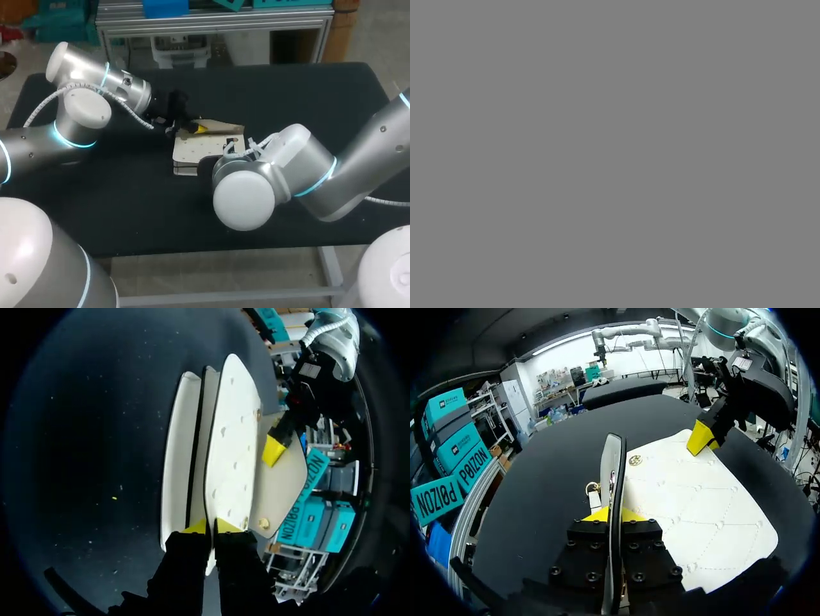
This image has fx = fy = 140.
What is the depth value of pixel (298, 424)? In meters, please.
0.142
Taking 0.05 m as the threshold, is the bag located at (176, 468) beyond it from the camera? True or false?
True
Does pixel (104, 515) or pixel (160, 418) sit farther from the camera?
pixel (160, 418)
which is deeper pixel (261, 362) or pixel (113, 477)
pixel (261, 362)
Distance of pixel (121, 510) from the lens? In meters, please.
0.088
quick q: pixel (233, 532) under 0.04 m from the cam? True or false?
False
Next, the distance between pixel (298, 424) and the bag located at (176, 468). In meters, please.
0.156
